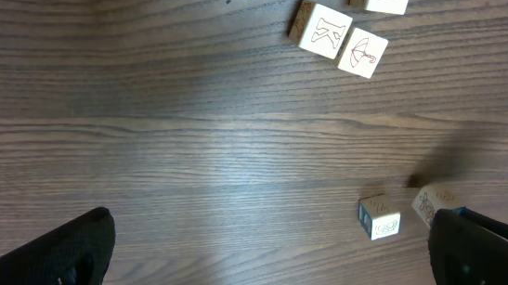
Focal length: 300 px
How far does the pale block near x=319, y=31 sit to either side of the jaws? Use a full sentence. Taken left-right from the claw, the pale block near x=319, y=31 is located 1.3 inches right.
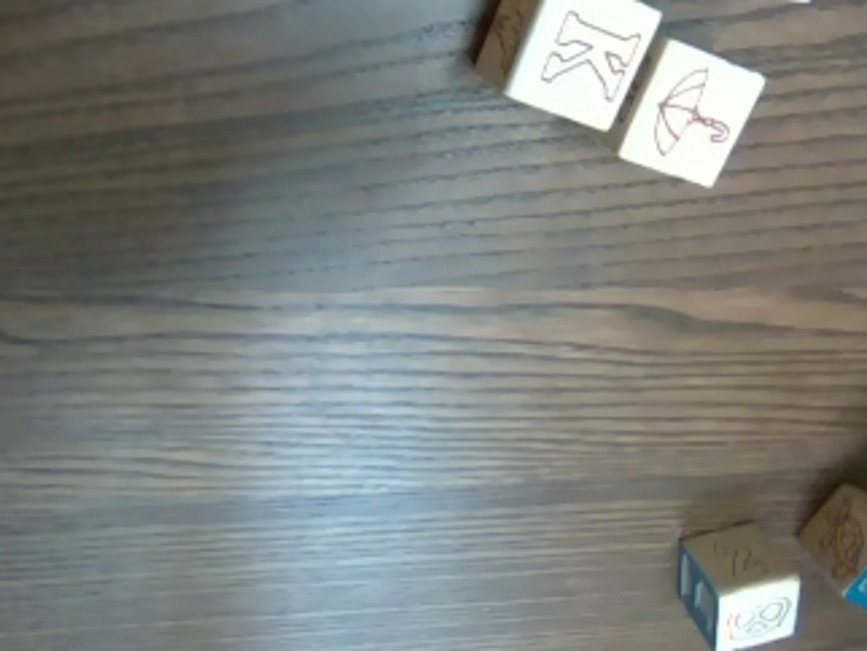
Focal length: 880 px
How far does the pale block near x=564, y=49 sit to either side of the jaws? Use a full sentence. Taken left-right from the claw, the pale block near x=564, y=49 is located 1.3 inches right.
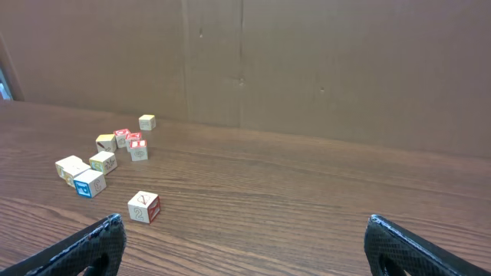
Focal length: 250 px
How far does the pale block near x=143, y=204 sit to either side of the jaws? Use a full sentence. Taken left-right from the claw, the pale block near x=143, y=204 is located 5.3 inches left.
